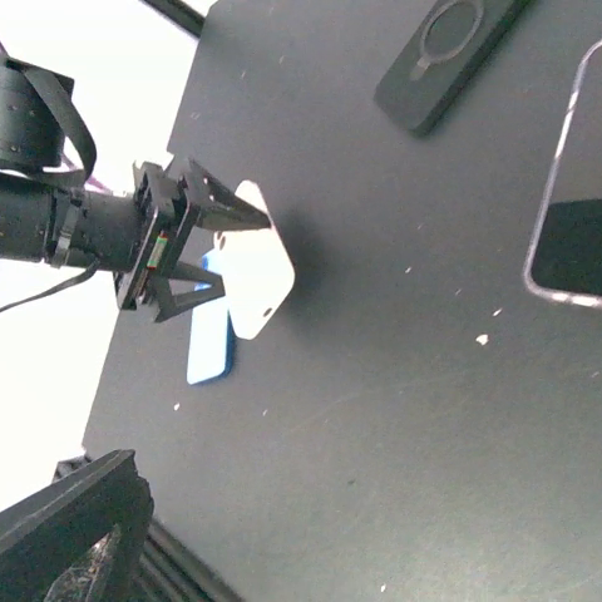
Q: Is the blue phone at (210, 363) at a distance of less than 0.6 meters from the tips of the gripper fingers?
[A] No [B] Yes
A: B
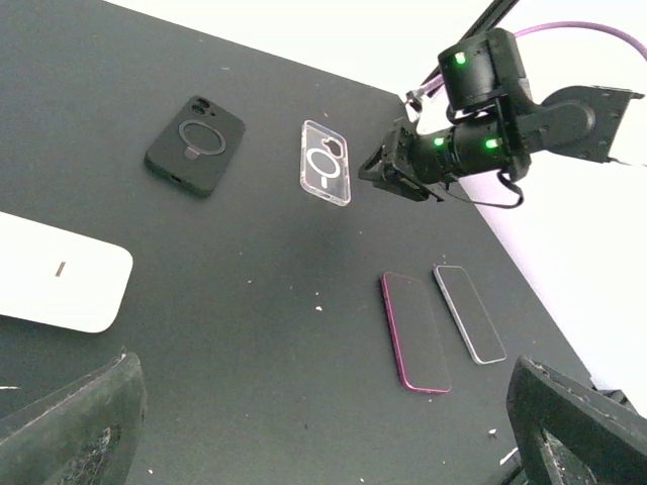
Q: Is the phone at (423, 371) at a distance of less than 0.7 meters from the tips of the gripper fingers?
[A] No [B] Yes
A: B
